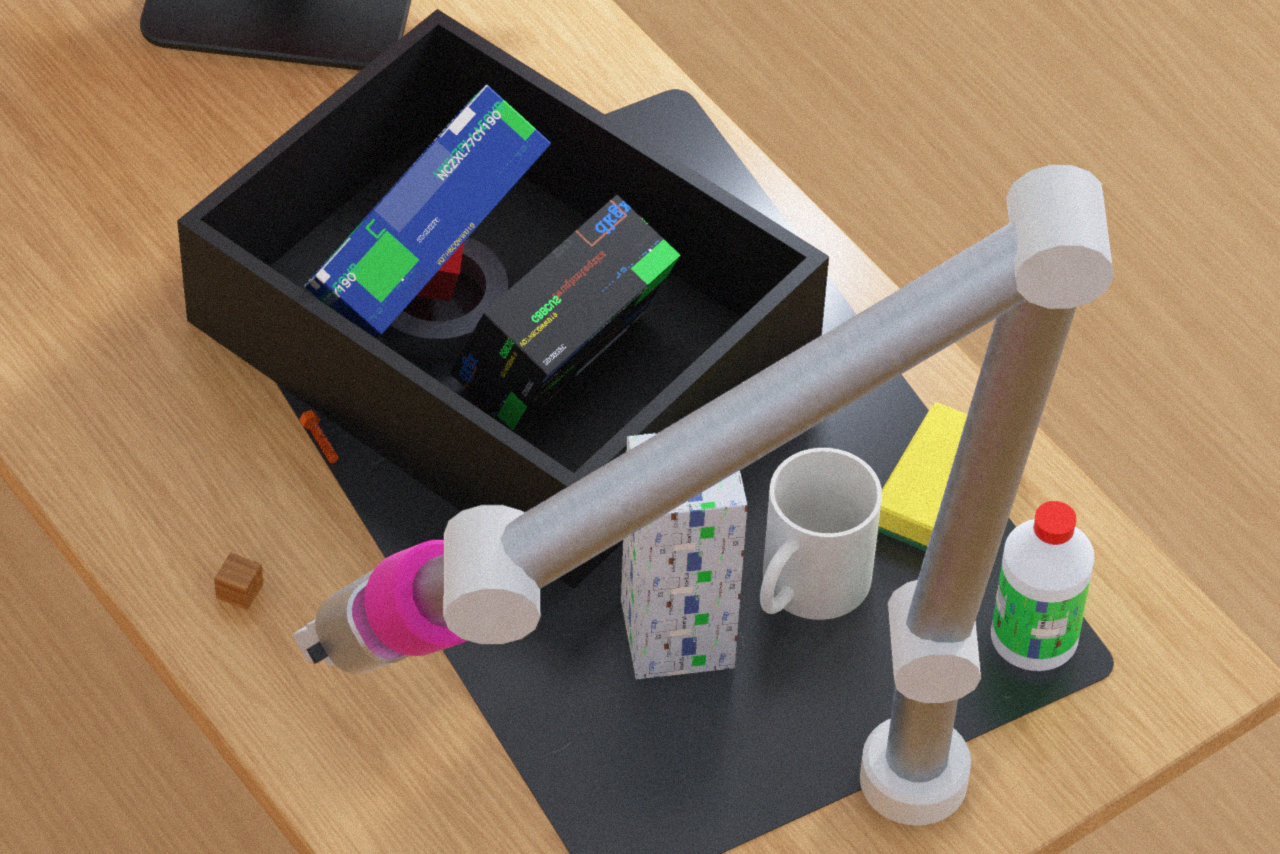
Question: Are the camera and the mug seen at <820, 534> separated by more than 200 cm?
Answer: yes

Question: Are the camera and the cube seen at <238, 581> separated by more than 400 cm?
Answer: no

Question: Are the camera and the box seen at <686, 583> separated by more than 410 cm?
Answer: no

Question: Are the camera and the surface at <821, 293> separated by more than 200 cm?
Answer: yes

